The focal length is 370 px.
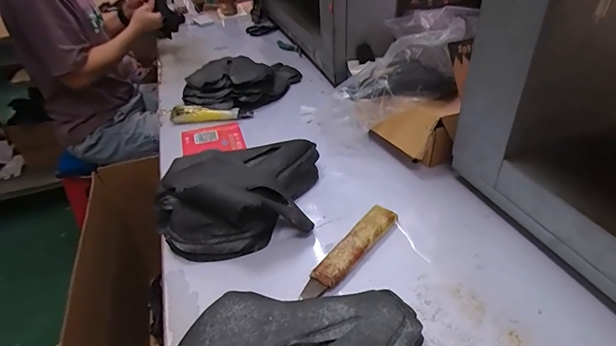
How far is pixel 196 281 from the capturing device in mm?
473

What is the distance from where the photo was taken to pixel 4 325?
4.770ft

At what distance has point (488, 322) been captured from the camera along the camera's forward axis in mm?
407

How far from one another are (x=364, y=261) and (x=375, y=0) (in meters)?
0.61

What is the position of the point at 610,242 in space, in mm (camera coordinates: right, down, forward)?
(314, 73, 387)

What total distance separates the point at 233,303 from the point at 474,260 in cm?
30.6

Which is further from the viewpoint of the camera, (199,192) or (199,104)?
(199,104)

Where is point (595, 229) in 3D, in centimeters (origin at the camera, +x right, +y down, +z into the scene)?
(30.9, 6.0, 39.9)

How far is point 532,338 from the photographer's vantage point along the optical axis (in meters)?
0.39

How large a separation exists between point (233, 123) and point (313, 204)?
1.051ft

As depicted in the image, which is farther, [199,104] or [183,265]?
[199,104]

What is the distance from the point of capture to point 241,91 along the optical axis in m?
0.84

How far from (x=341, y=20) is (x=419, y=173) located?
1.332ft

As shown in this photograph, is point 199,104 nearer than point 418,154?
No

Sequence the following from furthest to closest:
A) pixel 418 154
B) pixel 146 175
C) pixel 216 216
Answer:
pixel 146 175, pixel 418 154, pixel 216 216

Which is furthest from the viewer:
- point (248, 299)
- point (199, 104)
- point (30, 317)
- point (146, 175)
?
point (30, 317)

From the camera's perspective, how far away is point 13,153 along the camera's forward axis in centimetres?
197.8

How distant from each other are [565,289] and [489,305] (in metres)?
0.10

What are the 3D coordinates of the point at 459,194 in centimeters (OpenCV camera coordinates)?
(24.2, 3.4, 59.4)

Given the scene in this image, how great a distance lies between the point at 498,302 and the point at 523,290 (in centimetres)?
4.1

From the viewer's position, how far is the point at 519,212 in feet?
1.62

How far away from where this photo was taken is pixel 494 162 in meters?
0.52

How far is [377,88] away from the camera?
63.5 centimetres
